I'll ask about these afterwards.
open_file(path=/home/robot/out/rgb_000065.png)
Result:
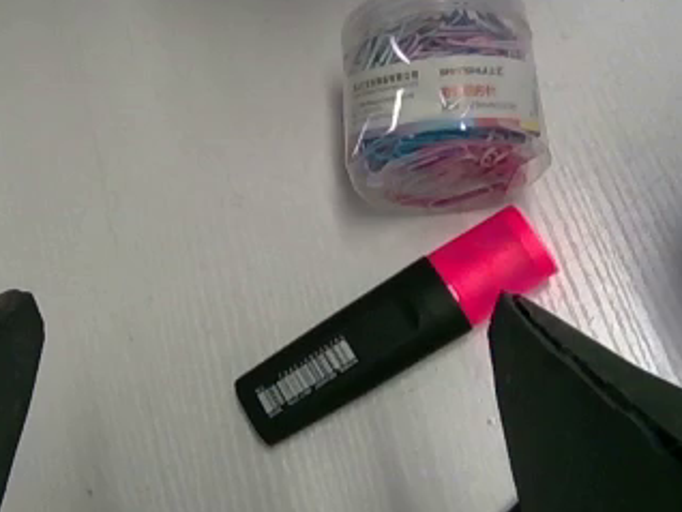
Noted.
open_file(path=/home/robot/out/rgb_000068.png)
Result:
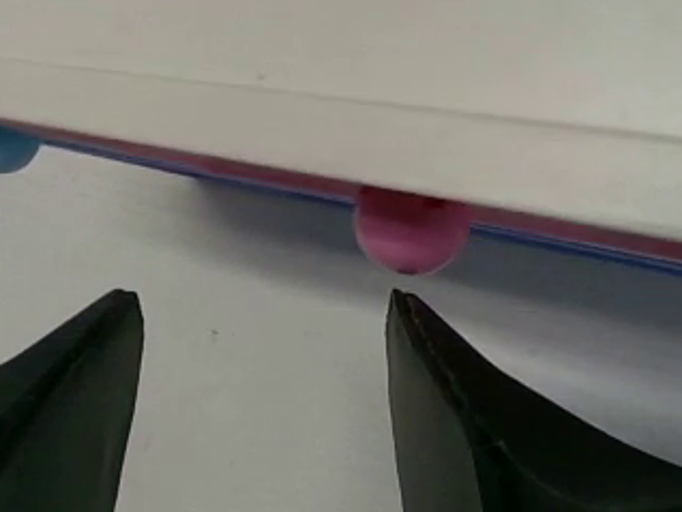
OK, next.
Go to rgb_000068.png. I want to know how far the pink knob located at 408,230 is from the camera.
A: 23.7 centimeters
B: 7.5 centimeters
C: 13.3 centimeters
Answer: C
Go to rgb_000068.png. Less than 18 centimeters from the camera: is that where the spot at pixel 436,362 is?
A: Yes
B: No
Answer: A
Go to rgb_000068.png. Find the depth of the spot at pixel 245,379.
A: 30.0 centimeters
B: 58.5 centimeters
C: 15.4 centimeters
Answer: A
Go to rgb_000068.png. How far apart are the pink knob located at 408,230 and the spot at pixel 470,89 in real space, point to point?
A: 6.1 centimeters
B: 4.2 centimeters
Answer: B
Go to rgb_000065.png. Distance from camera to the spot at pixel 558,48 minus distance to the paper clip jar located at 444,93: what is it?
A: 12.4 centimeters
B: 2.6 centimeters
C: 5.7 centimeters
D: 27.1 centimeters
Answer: C
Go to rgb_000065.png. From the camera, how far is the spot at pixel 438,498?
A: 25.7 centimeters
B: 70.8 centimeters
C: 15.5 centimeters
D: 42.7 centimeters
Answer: A
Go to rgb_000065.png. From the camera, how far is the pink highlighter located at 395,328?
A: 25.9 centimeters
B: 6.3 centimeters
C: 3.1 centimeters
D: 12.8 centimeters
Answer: A
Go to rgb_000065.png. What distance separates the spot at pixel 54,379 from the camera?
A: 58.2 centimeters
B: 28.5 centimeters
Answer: B
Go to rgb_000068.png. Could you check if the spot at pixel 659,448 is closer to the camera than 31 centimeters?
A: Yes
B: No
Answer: A
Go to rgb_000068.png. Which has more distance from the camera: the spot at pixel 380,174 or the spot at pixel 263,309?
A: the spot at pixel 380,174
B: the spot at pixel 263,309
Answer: B
